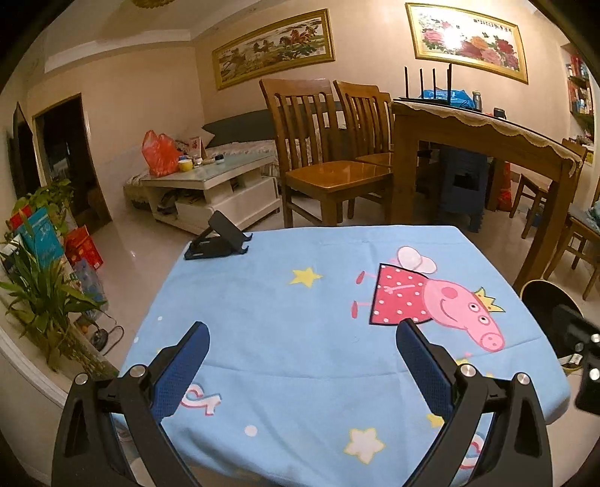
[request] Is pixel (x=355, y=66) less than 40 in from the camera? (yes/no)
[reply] No
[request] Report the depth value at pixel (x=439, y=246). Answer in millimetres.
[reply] Estimated at 401 mm.
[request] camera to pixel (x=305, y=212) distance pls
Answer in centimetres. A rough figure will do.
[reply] The depth is 105 cm.
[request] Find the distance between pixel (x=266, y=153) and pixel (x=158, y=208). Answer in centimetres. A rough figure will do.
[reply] Around 107 cm.
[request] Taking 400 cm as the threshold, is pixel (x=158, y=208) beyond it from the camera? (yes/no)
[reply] No
